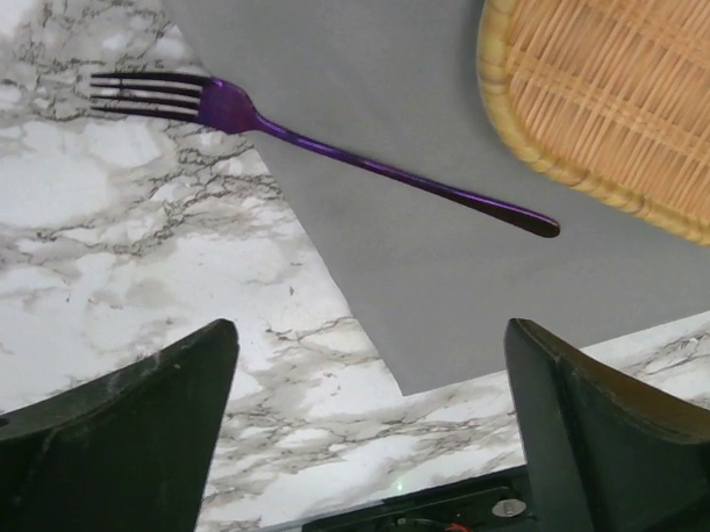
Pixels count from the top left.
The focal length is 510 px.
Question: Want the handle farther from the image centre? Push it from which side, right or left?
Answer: Left.

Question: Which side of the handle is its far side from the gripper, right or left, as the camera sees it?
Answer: Right.

